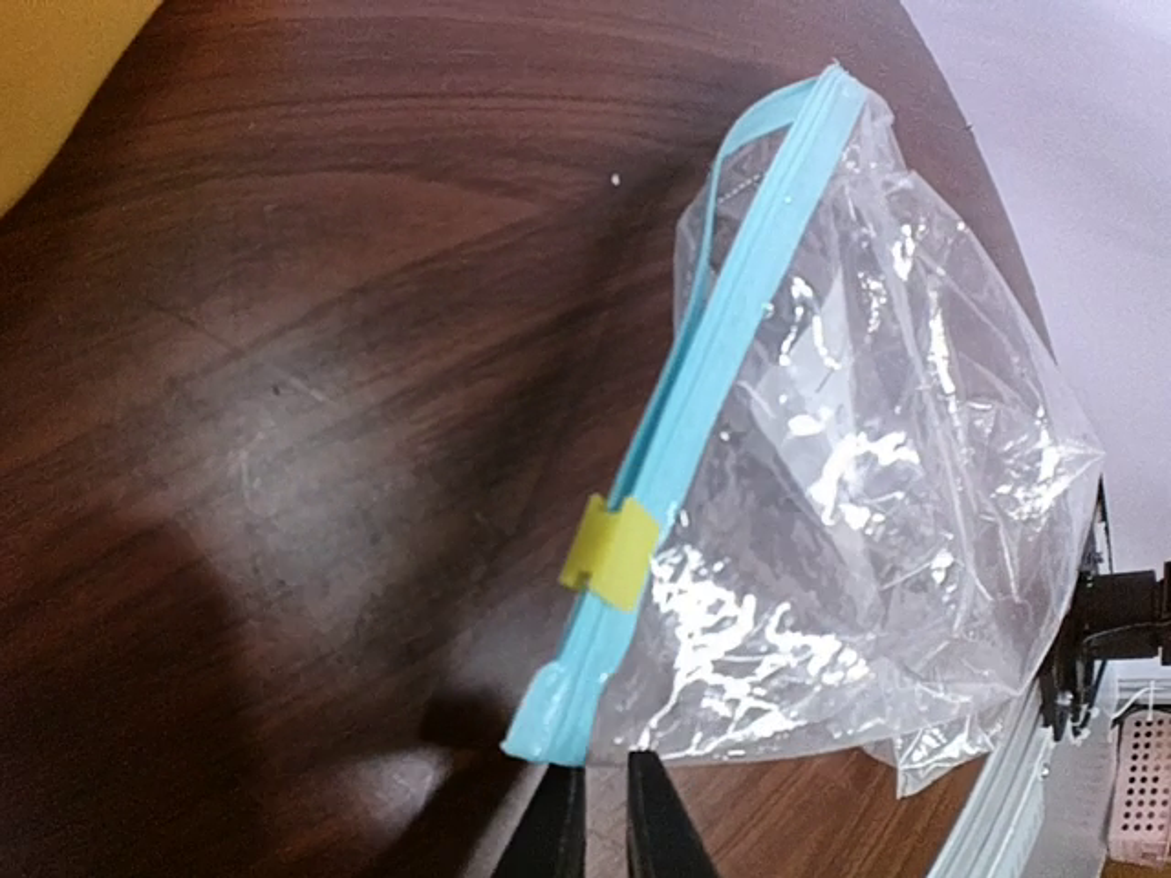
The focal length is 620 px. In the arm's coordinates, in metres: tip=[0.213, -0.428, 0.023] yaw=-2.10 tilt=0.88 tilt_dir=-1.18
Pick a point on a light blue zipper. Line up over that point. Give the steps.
Light blue zipper: pixel (818, 110)
Going straight down, the gripper lands at: (555, 756)
Offset right in the picture ~ 0.037 m
Offset up in the picture ~ 0.136 m
Picture right, in the arm's axes = (cos(yaw), sin(yaw)) = (cos(-2.10), sin(-2.10)) = (-0.505, -0.863)
Picture up, in the arm's axes = (-sin(yaw), cos(yaw)) = (0.863, -0.505)
Move = offset right * picture right + offset up * picture up = 0.037 * (-0.505, -0.863) + 0.136 * (0.863, -0.505) = (0.099, -0.101) m
Goal = tip + move = (0.213, -0.428) + (0.099, -0.101) = (0.312, -0.529) m
Length of the move = sqrt(0.099**2 + (-0.101)**2) = 0.141 m
Already lined up (within 0.02 m)? 0.141 >= 0.02, so no
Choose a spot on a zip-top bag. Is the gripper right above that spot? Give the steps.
Zip-top bag: pixel (824, 562)
Going straight down, the gripper lands at: (555, 756)
Offset right in the picture ~ 0.072 m
Offset up in the picture ~ 0.039 m
Picture right, in the arm's axes = (cos(yaw), sin(yaw)) = (cos(-2.10), sin(-2.10)) = (-0.505, -0.863)
Picture up, in the arm's axes = (-sin(yaw), cos(yaw)) = (0.863, -0.505)
Move = offset right * picture right + offset up * picture up = 0.072 * (-0.505, -0.863) + 0.039 * (0.863, -0.505) = (-0.003, -0.082) m
Goal = tip + move = (0.213, -0.428) + (-0.003, -0.082) = (0.210, -0.510) m
Length of the move = sqrt((-0.003)**2 + (-0.082)**2) = 0.082 m
Lined up (within 0.02 m)? 0.082 >= 0.02, so no
